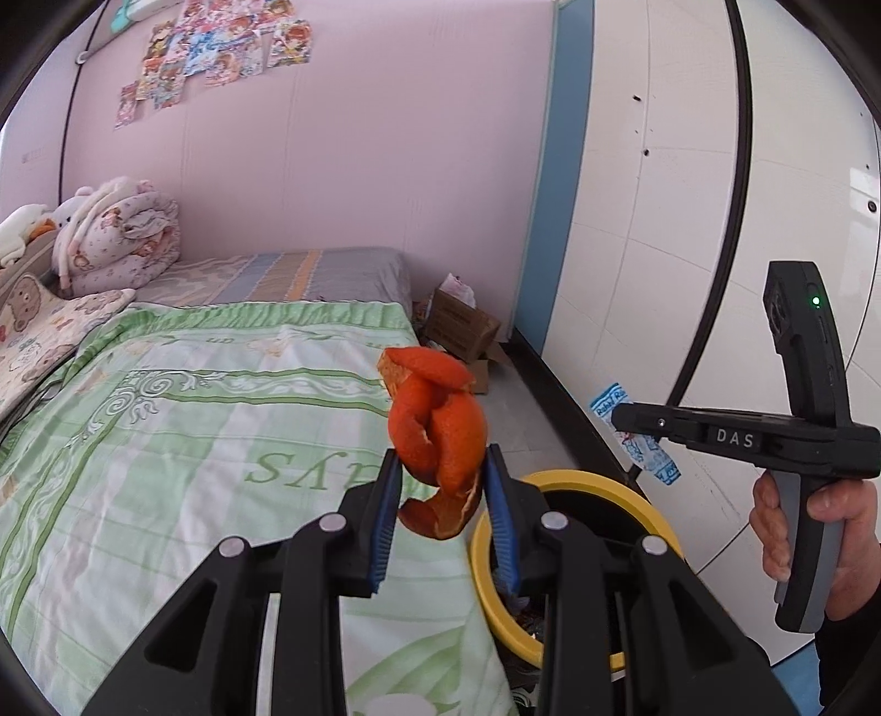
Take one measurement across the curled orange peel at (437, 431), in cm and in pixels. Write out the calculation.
Actual span ≈ 6.8 cm
Edge pixels: (425, 347), (452, 537)
Apparent span = sqrt((452 - 425)^2 + (537 - 347)^2) = 192 px
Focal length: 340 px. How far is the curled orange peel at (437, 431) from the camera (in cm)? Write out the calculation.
Depth = focal length * actual span / apparent span = 340 * 6.8 / 192 = 12.0 cm
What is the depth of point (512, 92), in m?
1.176
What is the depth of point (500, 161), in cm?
137.5
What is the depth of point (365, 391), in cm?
52.5
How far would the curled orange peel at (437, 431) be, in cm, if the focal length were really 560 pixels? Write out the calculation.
Depth = focal length * actual span / apparent span = 560 * 6.8 / 192 = 19.8 cm
